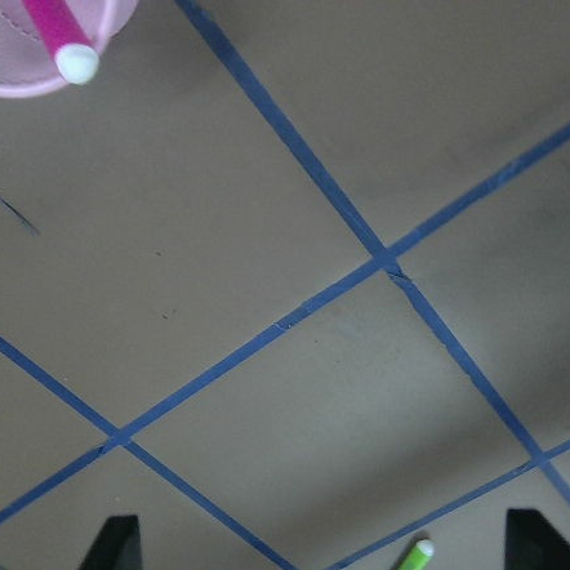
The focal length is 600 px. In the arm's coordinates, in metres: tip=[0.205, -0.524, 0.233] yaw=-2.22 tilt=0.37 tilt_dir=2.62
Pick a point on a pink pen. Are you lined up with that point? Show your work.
Pink pen: pixel (70, 48)
Spot straight below the gripper: (272, 225)
Error right in the image ≈ -0.075 m
Error up in the image ≈ 0.112 m
Image right, in the arm's axes = (cos(yaw), sin(yaw)) = (cos(-2.22), sin(-2.22)) = (-0.605, -0.797)
Image up, in the arm's axes = (-sin(yaw), cos(yaw)) = (0.797, -0.605)
Move = error right × image right + error up × image up = -0.075 × (-0.605, -0.797) + 0.112 × (0.797, -0.605) = (0.135, -0.008) m
New position = tip + move = (0.205, -0.524) + (0.135, -0.008) = (0.340, -0.532) m
Distance to move = √(0.135² + (-0.008)²) = 0.135 m
Lined up (within 0.02 m)? 0.135 ≥ 0.02, so no
